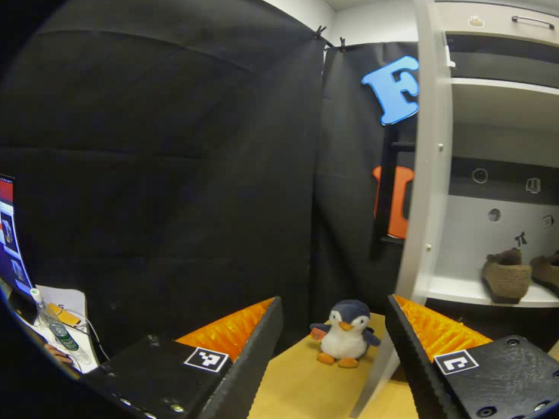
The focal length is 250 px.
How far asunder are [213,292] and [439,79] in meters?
0.763

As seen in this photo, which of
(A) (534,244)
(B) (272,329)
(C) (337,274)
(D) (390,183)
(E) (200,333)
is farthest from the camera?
(C) (337,274)

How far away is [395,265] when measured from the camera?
2.750 ft

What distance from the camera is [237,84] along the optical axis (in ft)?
2.146

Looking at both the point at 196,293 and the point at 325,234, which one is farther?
the point at 325,234

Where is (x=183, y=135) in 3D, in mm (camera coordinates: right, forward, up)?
(-268, 586, 211)

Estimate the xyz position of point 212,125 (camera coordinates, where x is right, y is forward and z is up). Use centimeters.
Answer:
(-20.2, 63.5, 26.2)

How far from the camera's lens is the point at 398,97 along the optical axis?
784mm

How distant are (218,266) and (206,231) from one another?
128 millimetres

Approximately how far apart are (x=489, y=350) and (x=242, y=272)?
0.751 m

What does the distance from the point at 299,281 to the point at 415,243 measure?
0.841m

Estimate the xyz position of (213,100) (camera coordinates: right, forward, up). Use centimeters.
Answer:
(-21.0, 61.9, 34.4)

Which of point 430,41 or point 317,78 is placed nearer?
point 430,41

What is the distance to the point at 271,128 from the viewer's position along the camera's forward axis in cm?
76.9

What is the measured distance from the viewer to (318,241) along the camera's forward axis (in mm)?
1019

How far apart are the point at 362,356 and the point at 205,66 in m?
1.016

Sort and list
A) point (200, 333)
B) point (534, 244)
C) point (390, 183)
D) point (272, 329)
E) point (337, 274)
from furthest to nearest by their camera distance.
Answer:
point (337, 274), point (390, 183), point (534, 244), point (272, 329), point (200, 333)

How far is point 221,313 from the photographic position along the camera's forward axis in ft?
2.320

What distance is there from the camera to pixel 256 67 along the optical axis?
26.82 inches

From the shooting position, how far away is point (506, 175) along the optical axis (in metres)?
0.429

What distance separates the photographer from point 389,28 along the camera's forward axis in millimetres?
846

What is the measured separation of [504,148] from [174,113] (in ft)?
2.991

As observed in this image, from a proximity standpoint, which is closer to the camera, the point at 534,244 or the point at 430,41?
the point at 430,41
